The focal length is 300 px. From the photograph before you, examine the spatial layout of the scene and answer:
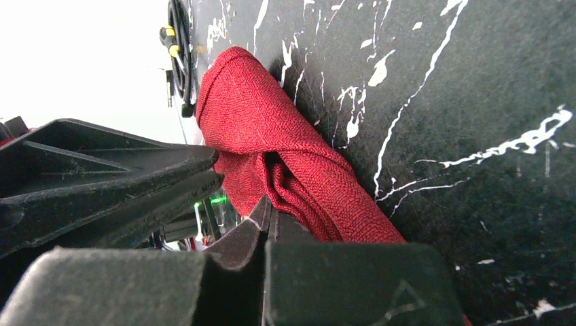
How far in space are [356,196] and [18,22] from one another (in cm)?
54.8

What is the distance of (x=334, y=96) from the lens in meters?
0.112

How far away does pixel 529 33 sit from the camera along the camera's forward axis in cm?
5.5

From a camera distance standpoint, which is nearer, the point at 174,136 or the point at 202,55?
the point at 202,55

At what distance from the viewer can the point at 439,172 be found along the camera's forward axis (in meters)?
0.077

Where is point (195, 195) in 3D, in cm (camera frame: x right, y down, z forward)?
(-4.5, 1.4, 14.2)

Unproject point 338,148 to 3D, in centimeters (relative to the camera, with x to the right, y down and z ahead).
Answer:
(1.9, -0.7, 11.5)

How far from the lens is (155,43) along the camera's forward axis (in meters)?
0.507

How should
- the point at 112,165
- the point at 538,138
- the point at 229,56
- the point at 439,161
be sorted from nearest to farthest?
the point at 538,138 < the point at 439,161 < the point at 112,165 < the point at 229,56

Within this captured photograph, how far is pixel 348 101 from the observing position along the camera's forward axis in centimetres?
10.5

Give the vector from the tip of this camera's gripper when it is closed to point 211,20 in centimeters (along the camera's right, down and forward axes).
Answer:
(-5.8, -14.2, 9.9)

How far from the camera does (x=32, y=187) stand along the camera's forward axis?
0.392 feet

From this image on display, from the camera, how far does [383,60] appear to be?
0.087 metres

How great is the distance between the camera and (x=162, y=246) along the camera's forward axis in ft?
1.292

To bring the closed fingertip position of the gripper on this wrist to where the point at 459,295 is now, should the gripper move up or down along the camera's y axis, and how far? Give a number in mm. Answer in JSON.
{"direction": "down", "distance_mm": 17}

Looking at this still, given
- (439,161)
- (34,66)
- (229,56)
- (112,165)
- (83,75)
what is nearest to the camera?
(439,161)

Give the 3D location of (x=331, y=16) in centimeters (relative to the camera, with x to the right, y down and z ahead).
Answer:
(1.5, -5.4, 10.6)

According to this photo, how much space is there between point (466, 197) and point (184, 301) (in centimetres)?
6.8

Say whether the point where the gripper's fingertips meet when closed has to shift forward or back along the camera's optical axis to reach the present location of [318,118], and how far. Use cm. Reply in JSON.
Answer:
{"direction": "back", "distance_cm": 2.5}

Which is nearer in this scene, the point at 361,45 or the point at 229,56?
the point at 361,45

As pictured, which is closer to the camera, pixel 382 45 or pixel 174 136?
pixel 382 45

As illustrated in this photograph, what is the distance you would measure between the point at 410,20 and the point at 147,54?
546 mm

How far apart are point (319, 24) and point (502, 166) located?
3.22 inches

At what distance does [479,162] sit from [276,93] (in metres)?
0.087

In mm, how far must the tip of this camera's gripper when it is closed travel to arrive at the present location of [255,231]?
55

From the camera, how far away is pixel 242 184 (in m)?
0.156

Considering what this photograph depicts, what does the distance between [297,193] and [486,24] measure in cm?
8.2
